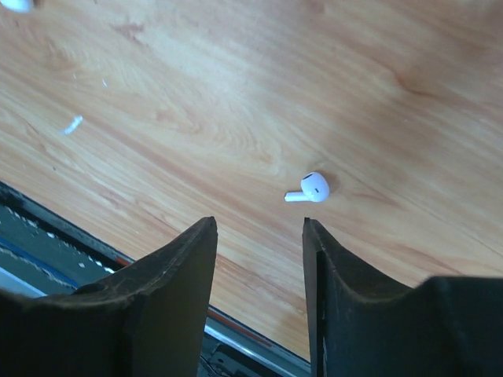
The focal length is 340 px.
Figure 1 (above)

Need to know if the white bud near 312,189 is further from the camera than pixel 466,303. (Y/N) Y
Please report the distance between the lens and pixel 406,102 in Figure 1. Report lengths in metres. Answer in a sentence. Its depth is about 0.166m.
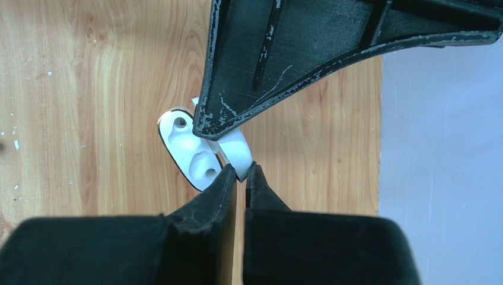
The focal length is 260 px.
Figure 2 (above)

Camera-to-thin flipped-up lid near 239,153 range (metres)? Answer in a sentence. It's roughly 0.129m from the lens.
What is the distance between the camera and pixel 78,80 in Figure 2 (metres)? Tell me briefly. Estimated at 0.245m.
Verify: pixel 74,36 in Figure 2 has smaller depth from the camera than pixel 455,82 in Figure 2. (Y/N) Y
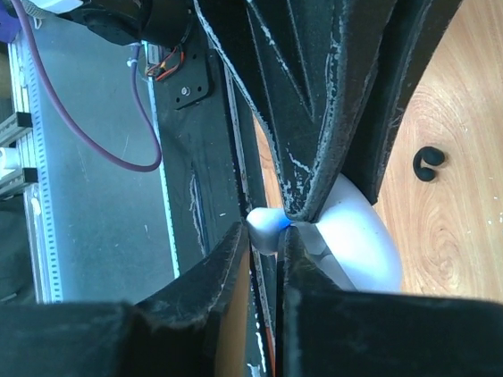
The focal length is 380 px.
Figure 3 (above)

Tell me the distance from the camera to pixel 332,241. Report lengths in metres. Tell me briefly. Close to 0.116m.
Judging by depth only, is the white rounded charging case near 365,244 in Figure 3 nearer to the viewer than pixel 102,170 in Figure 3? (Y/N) Y
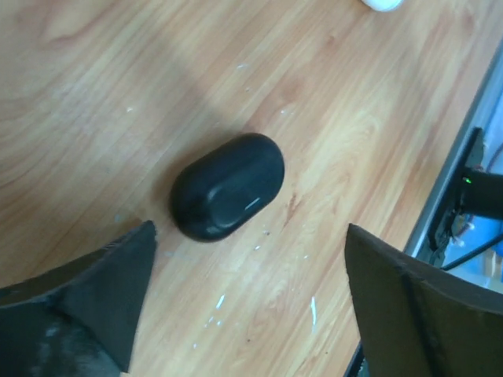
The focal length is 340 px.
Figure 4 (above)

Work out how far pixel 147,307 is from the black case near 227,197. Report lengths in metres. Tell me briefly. Just about 0.065m.
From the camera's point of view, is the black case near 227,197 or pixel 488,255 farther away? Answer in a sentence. Pixel 488,255 is further.
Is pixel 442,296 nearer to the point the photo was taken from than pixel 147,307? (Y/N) Y
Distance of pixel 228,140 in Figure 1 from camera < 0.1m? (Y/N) N
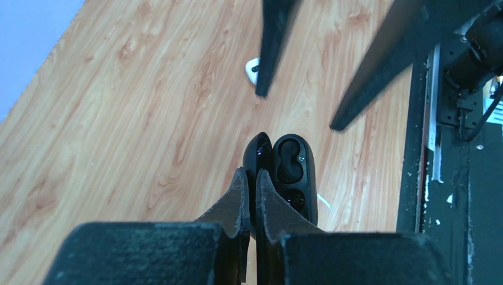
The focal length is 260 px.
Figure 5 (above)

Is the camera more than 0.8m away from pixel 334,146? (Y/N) N
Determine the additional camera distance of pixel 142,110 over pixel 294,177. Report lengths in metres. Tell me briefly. 0.314m behind.
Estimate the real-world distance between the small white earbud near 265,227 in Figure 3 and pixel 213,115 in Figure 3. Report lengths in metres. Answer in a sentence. The distance is about 0.329m.
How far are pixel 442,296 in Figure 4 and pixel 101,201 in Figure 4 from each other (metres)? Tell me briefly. approx 0.121m
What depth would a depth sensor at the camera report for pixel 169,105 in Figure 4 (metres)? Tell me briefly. Somewhere near 0.149m.
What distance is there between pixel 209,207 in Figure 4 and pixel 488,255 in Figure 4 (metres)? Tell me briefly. roughly 0.815m
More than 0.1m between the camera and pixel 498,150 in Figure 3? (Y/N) Y
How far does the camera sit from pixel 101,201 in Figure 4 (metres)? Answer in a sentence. Its depth is about 0.135m.
